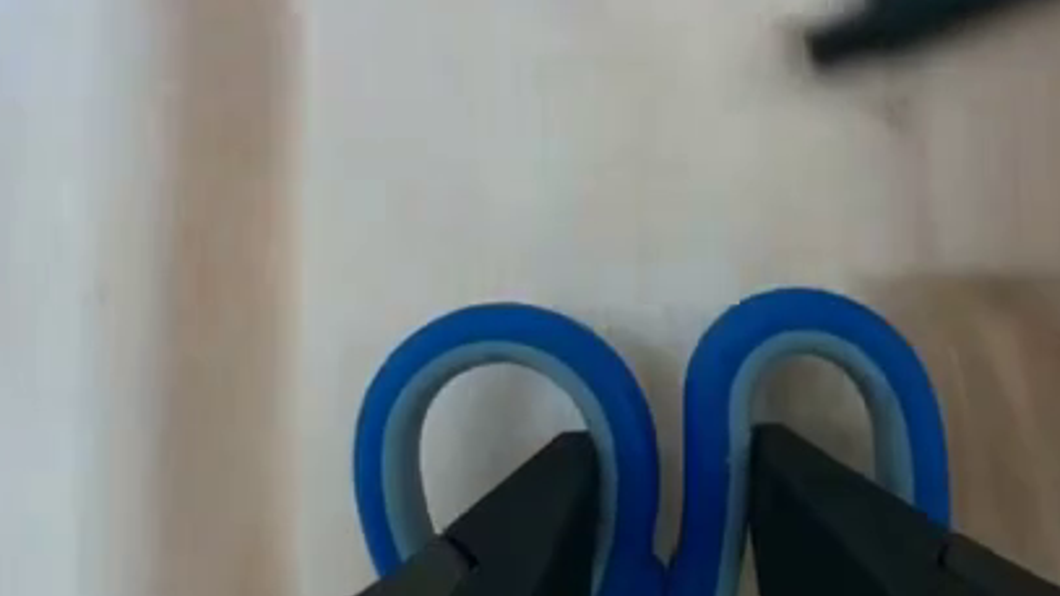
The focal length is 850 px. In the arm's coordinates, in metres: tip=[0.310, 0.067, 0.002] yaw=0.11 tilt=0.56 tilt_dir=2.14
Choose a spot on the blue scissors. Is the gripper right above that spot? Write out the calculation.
Blue scissors: at (787, 324)
Spot straight below the gripper: (677, 470)
Offset right in the image: about 0.014 m
Offset up in the image: about 0.018 m
Image right, in the arm's axes = (cos(yaw), sin(yaw)) = (cos(0.11), sin(0.11)) = (0.994, 0.110)
Image up, in the arm's axes = (-sin(yaw), cos(yaw)) = (-0.110, 0.994)
Move = offset right * image right + offset up * image up = 0.014 * (0.994, 0.110) + 0.018 * (-0.110, 0.994) = (0.012, 0.019) m
Goal = tip + move = (0.310, 0.067) + (0.012, 0.019) = (0.322, 0.086) m
Distance to move = sqrt(0.012^2 + 0.019^2) = 0.022 m
Lined up (within 0.02 m)? 0.022 >= 0.02, so no
